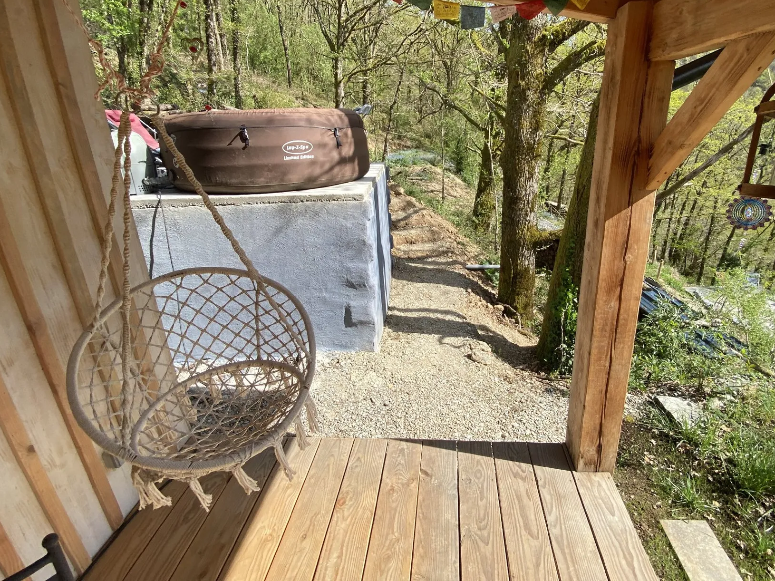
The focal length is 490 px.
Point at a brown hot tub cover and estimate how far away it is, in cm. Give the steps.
Location: (268, 148)
Edges: (162, 150), (366, 147)
Size in pixels = √((366 - 162)² + (150 - 147)²) = 204 px
True size ≈ 163.5 cm
Depth = focal length · true size / size in pixels = 490 · 163.5 / 204 = 392.7 cm
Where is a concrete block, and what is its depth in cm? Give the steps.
Location: (290, 248)
Edges: (133, 209), (390, 273)
Size in pixels = √((390 - 133)² + (273 - 209)²) = 265 px
True size ≈ 222.2 cm
Depth = focal length · true size / size in pixels = 490 · 222.2 / 265 = 410.9 cm
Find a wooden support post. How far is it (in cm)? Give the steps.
Location: (615, 238)
Edges: (589, 469), (640, 1)
Size in pixels = √((640 - 589)² + (469 - 1)²) = 471 px
True size ≈ 225.2 cm
Depth = focal length · true size / size in pixels = 490 · 225.2 / 471 = 234.3 cm
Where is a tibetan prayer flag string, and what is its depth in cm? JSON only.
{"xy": [455, 8], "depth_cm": 225.6}
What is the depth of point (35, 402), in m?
1.914
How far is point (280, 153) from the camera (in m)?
3.927
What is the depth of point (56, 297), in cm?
202.0
